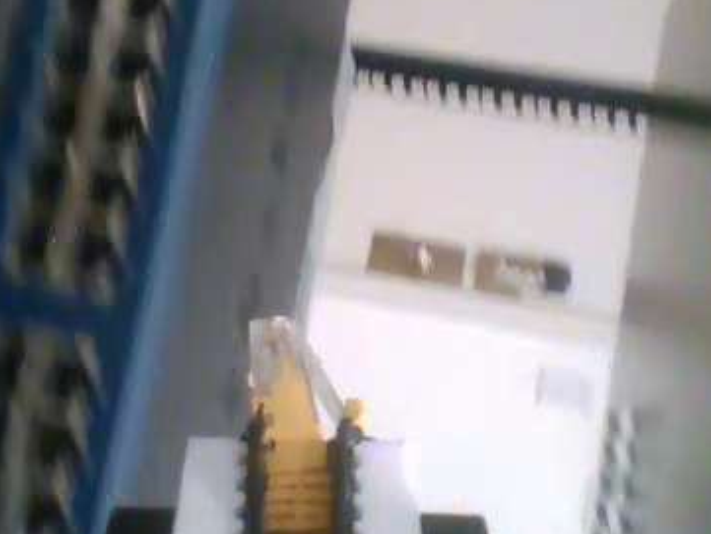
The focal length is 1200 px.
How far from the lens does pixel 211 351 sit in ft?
1.140

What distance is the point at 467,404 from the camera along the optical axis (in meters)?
3.440

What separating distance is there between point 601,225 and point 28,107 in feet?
10.691

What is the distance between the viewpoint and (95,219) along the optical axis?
0.898 feet

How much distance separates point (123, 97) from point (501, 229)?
10.662ft

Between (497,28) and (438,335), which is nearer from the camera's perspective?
(497,28)

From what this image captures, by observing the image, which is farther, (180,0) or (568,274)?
(568,274)

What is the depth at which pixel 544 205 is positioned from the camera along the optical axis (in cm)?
347.1

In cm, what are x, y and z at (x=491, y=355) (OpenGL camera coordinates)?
(38.7, -25.2, -345.4)

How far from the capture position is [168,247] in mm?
278

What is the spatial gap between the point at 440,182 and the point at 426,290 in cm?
32.2

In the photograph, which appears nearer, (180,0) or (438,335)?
(180,0)

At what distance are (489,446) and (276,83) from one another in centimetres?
311.1

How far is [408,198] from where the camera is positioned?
355.0 cm

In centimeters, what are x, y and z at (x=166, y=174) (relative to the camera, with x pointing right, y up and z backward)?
(-4.4, 2.1, -27.4)

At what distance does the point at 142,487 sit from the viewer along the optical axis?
227 millimetres

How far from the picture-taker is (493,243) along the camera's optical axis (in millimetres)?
3491
